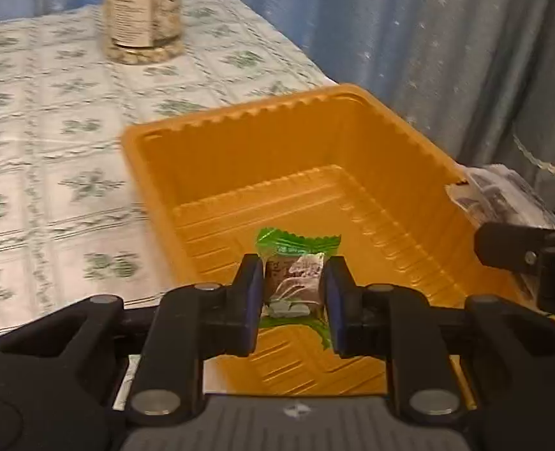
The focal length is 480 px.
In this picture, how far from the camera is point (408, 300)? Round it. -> 10 centimetres or so.
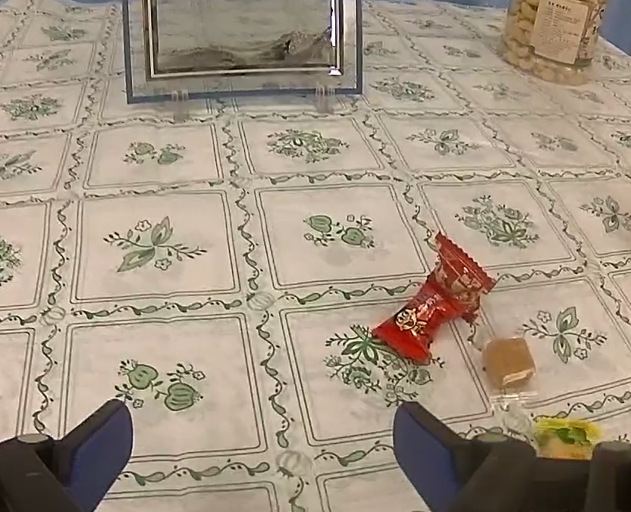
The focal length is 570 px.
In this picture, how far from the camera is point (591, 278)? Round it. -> 30 centimetres or so.
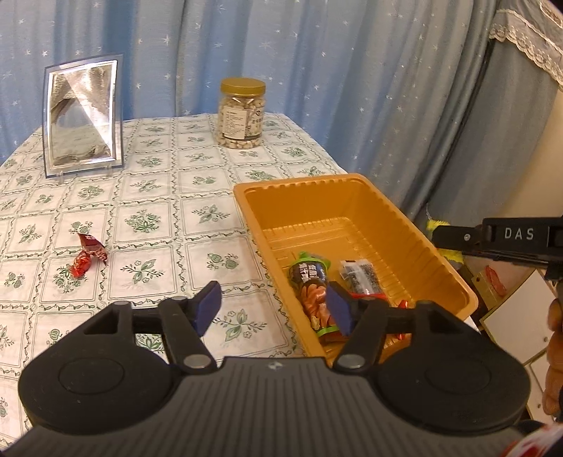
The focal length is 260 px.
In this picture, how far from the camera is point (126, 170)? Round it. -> 42 centimetres or so.
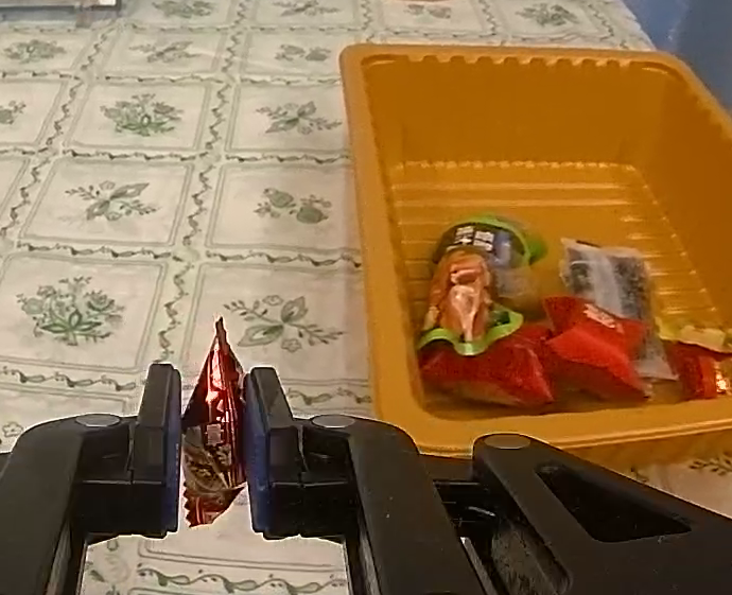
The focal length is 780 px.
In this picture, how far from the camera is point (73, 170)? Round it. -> 43 centimetres or so.
